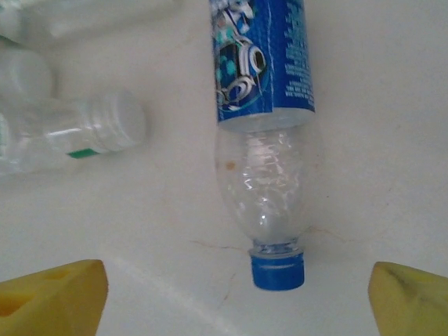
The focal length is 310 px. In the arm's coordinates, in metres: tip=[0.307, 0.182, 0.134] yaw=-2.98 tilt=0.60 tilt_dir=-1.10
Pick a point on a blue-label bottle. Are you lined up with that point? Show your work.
Blue-label bottle: pixel (263, 112)
Going straight down, the gripper lands at: (267, 239)
Gap right in the image: about 0.001 m
Gap up in the image: about 0.067 m
Image right, in the arm's axes = (cos(yaw), sin(yaw)) = (cos(-2.98), sin(-2.98)) = (-0.987, -0.161)
Image up, in the arm's axes = (-sin(yaw), cos(yaw)) = (0.161, -0.987)
Move = gap right * image right + gap up * image up = 0.001 * (-0.987, -0.161) + 0.067 * (0.161, -0.987) = (0.010, -0.066) m
New position = tip + move = (0.307, 0.182) + (0.010, -0.066) = (0.317, 0.116) m
Length of the move = sqrt(0.010^2 + (-0.066)^2) = 0.067 m
Lined up (within 0.02 m)? 0.067 >= 0.02, so no
